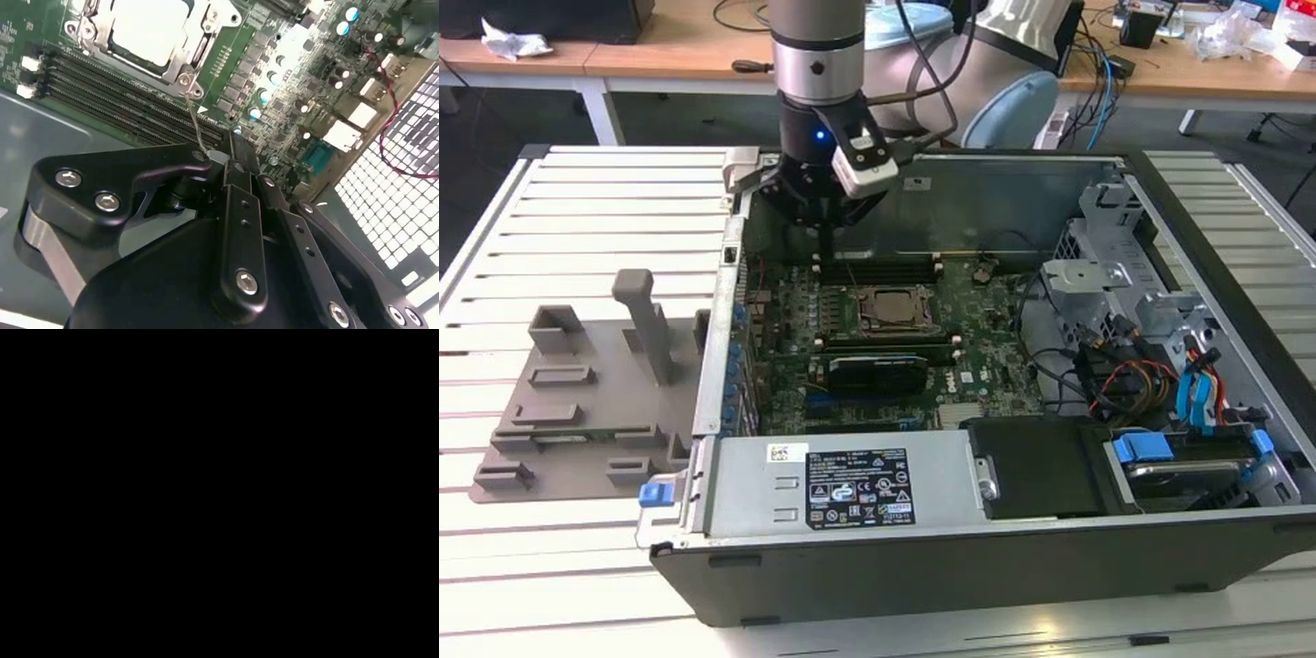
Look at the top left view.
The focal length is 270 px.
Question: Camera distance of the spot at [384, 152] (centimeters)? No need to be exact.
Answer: Close to 17 centimeters.

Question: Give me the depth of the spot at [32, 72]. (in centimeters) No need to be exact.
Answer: I'd estimate 18 centimeters.

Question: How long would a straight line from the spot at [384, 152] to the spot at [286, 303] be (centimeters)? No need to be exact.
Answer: Best guess: 14 centimeters.

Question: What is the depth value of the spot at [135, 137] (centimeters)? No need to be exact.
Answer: Around 22 centimeters.

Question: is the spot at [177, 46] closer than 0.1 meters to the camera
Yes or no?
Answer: No.

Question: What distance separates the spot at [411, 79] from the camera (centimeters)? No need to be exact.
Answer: I'd say 17 centimeters.

